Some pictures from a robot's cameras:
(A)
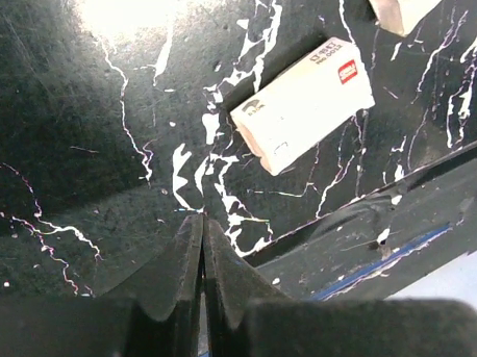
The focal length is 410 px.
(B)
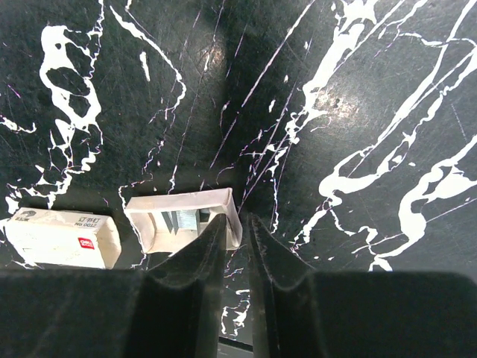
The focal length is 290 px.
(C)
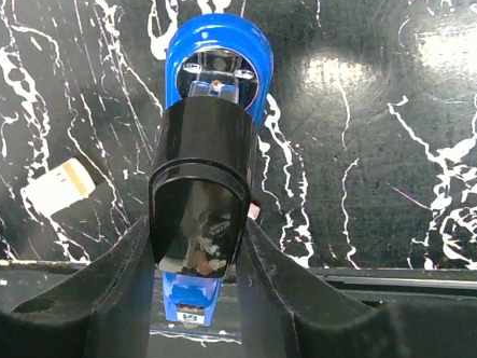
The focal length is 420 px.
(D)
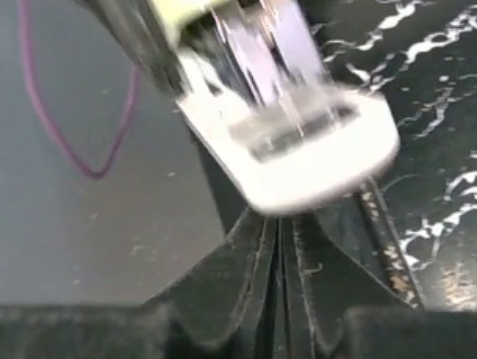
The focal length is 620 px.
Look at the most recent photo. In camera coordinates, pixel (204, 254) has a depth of 53.8 centimetres.
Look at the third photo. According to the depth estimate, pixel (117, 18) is 26.2 centimetres from the camera.
